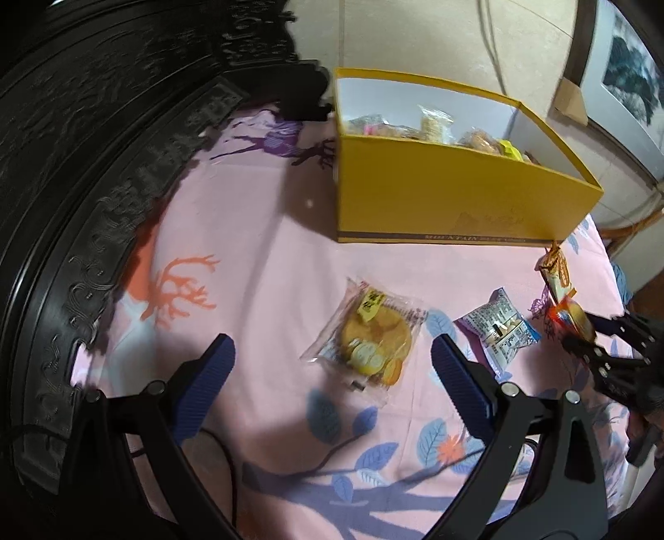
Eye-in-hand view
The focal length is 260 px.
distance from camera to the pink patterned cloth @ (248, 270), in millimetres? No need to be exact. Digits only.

242

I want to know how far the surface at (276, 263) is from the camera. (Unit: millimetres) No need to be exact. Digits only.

244

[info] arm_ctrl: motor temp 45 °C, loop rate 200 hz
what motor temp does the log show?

the log shows a motor temp of 45 °C.

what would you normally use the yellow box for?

it's used for storing or carrying things.

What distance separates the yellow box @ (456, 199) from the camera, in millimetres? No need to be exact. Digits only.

201

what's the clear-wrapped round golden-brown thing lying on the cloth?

a packaged snack, like a cookie or pastry

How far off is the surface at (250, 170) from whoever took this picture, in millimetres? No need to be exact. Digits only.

330

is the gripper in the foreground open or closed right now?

the gripper is open.

